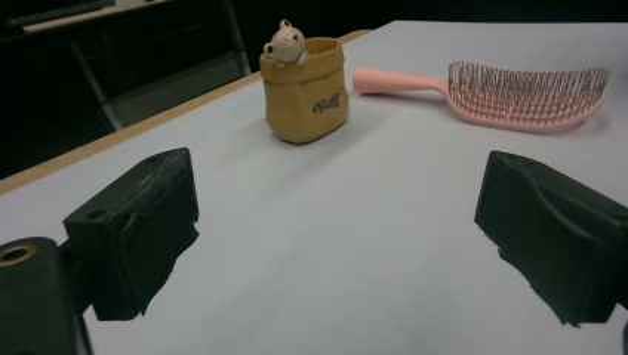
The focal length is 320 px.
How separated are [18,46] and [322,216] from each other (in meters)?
1.033

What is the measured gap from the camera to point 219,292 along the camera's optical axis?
0.185 m

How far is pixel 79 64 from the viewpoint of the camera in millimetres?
1340

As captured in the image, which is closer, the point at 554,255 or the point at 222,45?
the point at 554,255

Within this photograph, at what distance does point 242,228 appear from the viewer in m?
0.226

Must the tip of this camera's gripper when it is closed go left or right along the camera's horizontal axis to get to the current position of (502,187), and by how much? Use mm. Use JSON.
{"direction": "right", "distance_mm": 42}

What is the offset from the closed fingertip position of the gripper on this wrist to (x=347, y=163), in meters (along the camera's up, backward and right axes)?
(0.014, -0.161, 0.018)

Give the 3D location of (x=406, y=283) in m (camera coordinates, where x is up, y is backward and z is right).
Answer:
(-0.057, -0.172, 0.050)

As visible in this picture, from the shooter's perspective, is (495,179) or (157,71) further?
(157,71)

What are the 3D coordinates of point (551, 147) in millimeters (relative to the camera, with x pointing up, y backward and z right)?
(24, -251, 187)

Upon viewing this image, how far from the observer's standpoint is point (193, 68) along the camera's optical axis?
173.9 cm

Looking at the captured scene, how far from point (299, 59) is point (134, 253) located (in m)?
0.227

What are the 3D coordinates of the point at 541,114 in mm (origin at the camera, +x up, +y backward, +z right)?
(54, -274, 195)

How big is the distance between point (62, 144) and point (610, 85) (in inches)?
70.01

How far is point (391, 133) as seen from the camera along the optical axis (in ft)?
0.990

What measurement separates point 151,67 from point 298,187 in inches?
66.42

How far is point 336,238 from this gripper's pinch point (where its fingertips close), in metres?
0.101

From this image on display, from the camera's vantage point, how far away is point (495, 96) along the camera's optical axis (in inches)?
11.77

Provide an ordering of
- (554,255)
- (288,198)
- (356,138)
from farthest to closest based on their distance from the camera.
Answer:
1. (356,138)
2. (288,198)
3. (554,255)

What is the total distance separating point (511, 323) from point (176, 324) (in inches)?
6.55

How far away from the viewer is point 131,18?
3.203 feet

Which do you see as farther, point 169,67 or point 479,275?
point 169,67

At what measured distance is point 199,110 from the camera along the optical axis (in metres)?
0.431

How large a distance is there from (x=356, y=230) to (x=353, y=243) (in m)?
0.012

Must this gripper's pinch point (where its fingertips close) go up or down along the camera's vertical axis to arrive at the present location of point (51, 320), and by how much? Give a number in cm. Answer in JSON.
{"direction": "down", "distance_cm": 1.9}

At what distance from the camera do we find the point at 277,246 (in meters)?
0.208

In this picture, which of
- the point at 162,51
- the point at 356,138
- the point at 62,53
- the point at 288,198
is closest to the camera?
the point at 288,198
